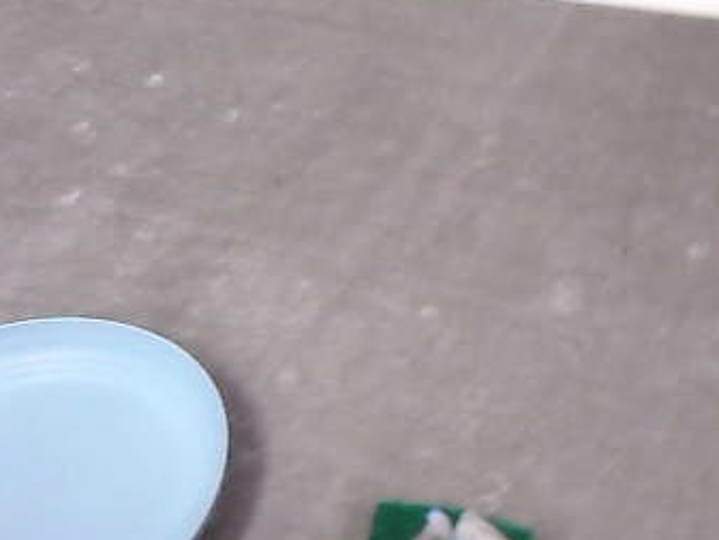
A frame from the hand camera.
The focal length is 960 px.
Now determine: the spot at pixel column 191, row 48 or the spot at pixel column 677, row 151, which is farther from the camera? Answer in a sentence. Between the spot at pixel column 191, row 48 and the spot at pixel column 677, row 151, the object deeper in the scene is the spot at pixel column 191, row 48.
Now determine: the spot at pixel column 180, row 393 or the spot at pixel column 516, row 191, which is farther from the camera? Answer in a sentence. Between the spot at pixel column 180, row 393 and the spot at pixel column 516, row 191, the object deeper in the scene is the spot at pixel column 516, row 191.
Now determine: the spot at pixel column 681, row 346 or the spot at pixel column 71, row 176, which is farther from the camera? Answer in a sentence. Between the spot at pixel column 681, row 346 and the spot at pixel column 71, row 176, the object deeper in the scene is the spot at pixel column 71, row 176.
Tell me the distance from the viewpoint to the spot at pixel column 506, row 95. Answer in a sentence. The camera is separated from the spot at pixel column 506, row 95 by 69.9 cm.
So how far is the spot at pixel column 71, row 176 from the spot at pixel column 180, row 393? Answer in a sentence. The vector from the spot at pixel column 71, row 176 to the spot at pixel column 180, row 393 has a length of 23.8 cm.
In three-dimensional space, how far apart are the spot at pixel column 681, row 346 and the spot at pixel column 506, row 95? Answer in a sentence. distance from the spot at pixel column 681, row 346 to the spot at pixel column 506, row 95 is roughly 26.8 cm
